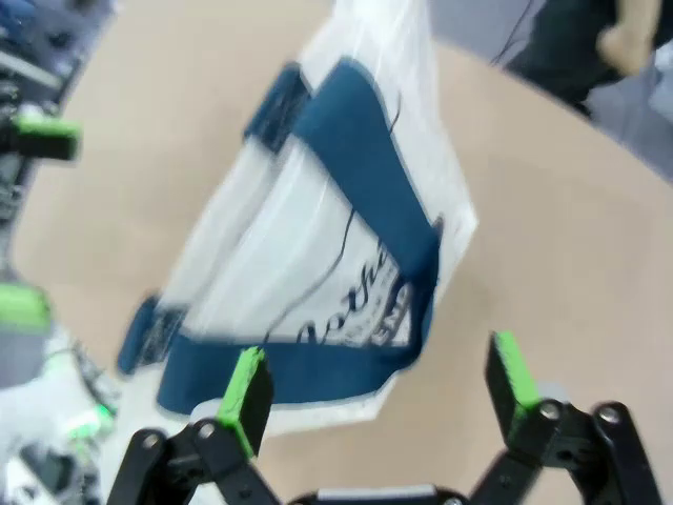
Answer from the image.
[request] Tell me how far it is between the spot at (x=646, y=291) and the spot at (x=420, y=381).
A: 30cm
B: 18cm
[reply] A
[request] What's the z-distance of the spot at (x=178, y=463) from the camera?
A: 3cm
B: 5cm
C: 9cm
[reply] C
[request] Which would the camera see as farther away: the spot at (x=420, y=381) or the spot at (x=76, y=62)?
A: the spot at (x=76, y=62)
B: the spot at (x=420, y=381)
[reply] A
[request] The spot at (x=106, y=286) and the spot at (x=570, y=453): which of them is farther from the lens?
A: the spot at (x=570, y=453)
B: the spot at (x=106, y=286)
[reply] B
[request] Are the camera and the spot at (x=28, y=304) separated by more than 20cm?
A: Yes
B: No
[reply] B
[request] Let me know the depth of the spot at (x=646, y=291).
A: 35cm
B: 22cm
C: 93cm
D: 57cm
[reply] A
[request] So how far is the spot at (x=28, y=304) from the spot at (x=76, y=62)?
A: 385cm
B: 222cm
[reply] B
